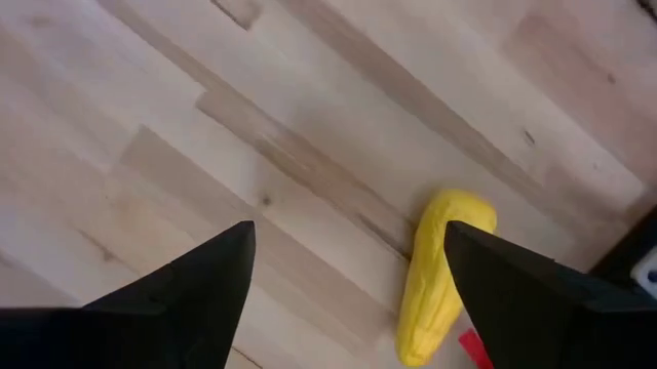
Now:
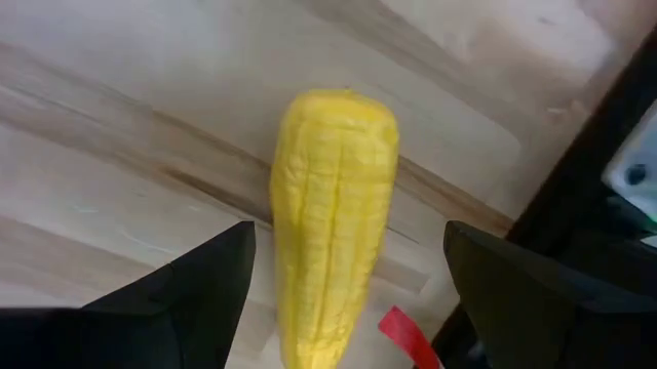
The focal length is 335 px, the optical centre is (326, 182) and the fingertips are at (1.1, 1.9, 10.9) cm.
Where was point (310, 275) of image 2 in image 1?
[436, 287]
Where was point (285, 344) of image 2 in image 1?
[404, 332]
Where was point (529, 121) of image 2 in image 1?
[581, 227]
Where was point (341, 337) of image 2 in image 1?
[440, 334]
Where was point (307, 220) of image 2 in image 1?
[441, 256]
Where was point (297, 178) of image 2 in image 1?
[440, 234]
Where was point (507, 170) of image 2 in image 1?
[563, 257]
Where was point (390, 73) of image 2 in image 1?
[493, 184]
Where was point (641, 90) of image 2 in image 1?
out of view
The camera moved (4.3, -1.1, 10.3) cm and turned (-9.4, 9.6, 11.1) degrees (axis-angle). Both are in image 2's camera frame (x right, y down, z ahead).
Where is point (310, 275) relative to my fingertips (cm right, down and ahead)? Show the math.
Match in image 1: (436, 287)
Lens distortion: small
Corrected for the turn = (436, 287) rotated by (9.4, -9.6, -11.1) degrees = (386, 210)
Parallax in x = 386 - 310 = 76 px
Pixels from centre = 386 - 326 = 60 px
Depth = (focal length * move right - pixels from centre * move ahead) / parallax = (335 * 4.3 - 60 * 10.3) / 76 = (1440.5 - 618) / 76 = 822.5 / 76 = 10.8 cm
Right of the camera = (x - centre x) * depth / focal length = (310 - 326) * 10.8 / 335 = -0.5 cm
Down from the camera = (y - centre y) * depth / focal length = (275 - 182) * 10.8 / 335 = 3.0 cm
Offset = (right, down, depth) - fingertips = (-0.5, 3.0, 10.8) - (1.1, 1.9, 10.9) = (-1.6, 1.1, -0.1) cm
Between the fingers? maybe
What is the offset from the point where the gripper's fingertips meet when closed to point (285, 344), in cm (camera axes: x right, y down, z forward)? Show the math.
Match in image 1: (404, 332)
Lens distortion: small
Corrected for the turn = (404, 332) rotated by (9.4, -9.6, -11.1) degrees = (364, 256)
Parallax in y = 256 - 344 = -88 px
Pixels from centre = 256 - 182 = 74 px
Depth = (focal length * move down - pixels from centre * move ahead) / parallax = (335 * (-1.1) - 74 * 10.3) / (-88) = (-368.5 - 762.2) / (-88) = -1130.7 / (-88) = 12.8 cm
Right of the camera = (x - centre x) * depth / focal length = (285 - 326) * 12.8 / 335 = -1.6 cm
Down from the camera = (y - centre y) * depth / focal length = (344 - 182) * 12.8 / 335 = 6.2 cm
Offset = (right, down, depth) - fingertips = (-1.6, 6.2, 12.8) - (1.1, 1.9, 10.9) = (-2.7, 4.3, 1.9) cm
Between the fingers? no
